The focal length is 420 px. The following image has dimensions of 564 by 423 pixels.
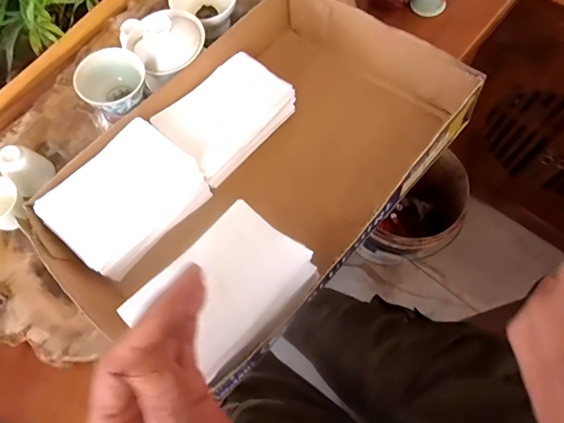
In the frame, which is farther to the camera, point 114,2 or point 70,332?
point 114,2

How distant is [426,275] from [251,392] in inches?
28.84

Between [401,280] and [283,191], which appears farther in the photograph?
[401,280]

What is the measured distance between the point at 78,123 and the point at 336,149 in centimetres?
32.6

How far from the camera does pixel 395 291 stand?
1.206 meters

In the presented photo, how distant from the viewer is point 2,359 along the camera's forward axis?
18.58 inches

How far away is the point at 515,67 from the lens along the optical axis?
914 millimetres

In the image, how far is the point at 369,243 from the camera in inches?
42.74

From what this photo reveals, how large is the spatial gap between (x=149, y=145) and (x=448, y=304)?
39.33 inches

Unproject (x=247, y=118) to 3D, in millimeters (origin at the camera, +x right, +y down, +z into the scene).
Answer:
(-40, -106, 483)

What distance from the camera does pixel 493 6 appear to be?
663 millimetres

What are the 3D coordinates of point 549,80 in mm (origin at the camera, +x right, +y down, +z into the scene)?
(542, -265, 878)

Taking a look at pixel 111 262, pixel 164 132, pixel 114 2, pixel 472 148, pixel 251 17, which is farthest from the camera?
pixel 472 148

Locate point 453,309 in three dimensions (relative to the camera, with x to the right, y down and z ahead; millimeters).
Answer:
(470, 270, 1179)

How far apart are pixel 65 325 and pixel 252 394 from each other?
325mm

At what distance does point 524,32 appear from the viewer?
82.2cm

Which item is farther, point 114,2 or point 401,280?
point 401,280

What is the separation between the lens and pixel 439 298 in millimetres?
1189

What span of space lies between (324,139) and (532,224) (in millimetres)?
1011

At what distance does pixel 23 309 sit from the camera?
17.24 inches

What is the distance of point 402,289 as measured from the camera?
1205 mm

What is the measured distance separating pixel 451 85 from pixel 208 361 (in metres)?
0.368

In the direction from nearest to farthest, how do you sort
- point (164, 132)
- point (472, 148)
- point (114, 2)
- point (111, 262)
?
1. point (111, 262)
2. point (164, 132)
3. point (114, 2)
4. point (472, 148)
